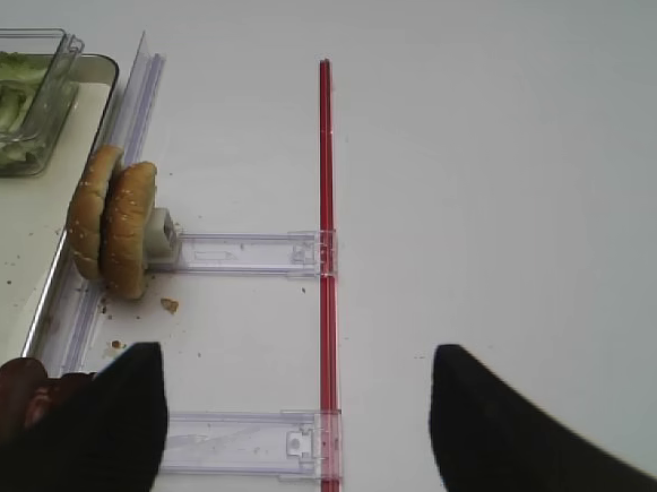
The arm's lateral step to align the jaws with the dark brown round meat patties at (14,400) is 13.9 cm left.
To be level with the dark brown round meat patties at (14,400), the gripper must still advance 12.6 cm.
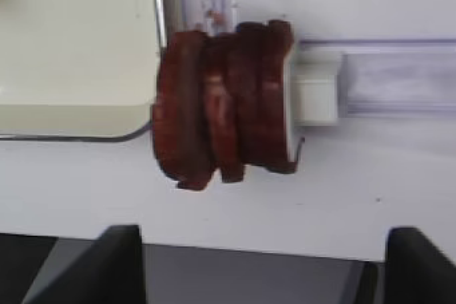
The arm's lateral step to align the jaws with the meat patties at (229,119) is 1.3 cm left.
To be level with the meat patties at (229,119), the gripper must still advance 12.1 cm.
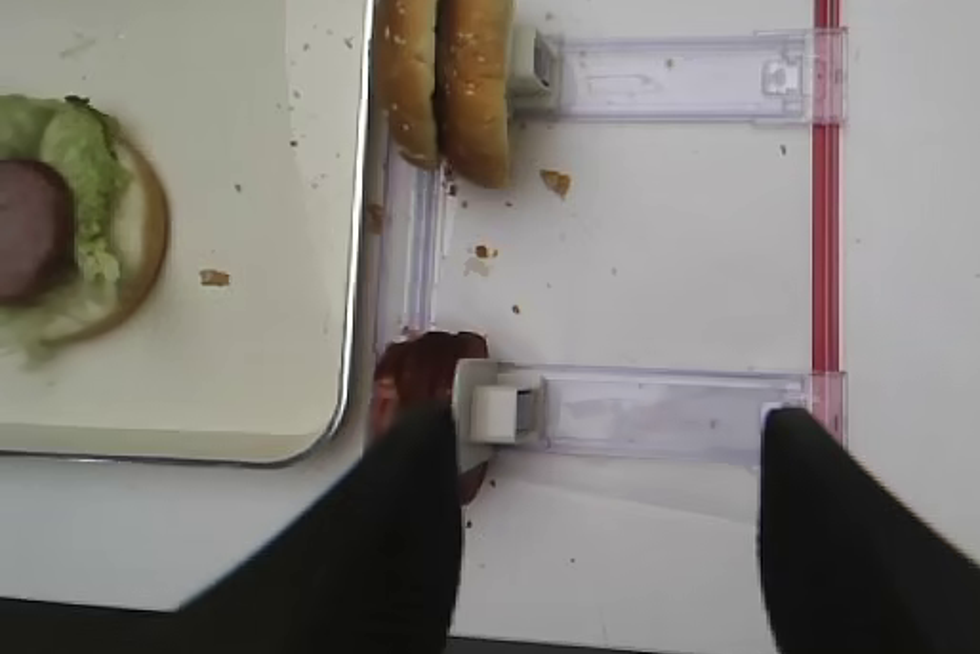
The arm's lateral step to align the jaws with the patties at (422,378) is 6.5 cm left.
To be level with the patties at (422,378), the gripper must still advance 18.3 cm.
